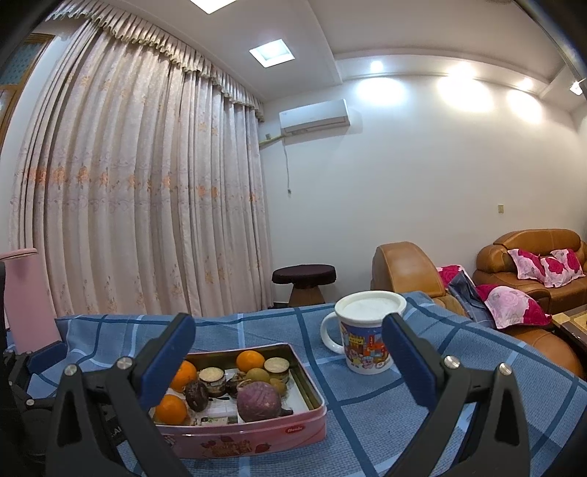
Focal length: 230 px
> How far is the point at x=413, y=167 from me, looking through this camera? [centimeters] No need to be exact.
Roughly 205 cm.
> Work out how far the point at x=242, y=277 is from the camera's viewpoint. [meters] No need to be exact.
2.22 m, roughly.
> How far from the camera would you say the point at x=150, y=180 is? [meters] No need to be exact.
I'd say 1.26 m.
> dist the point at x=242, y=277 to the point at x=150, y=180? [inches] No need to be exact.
My estimate is 51 in.
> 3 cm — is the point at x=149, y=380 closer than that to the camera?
no
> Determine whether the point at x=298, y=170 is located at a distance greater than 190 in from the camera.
no
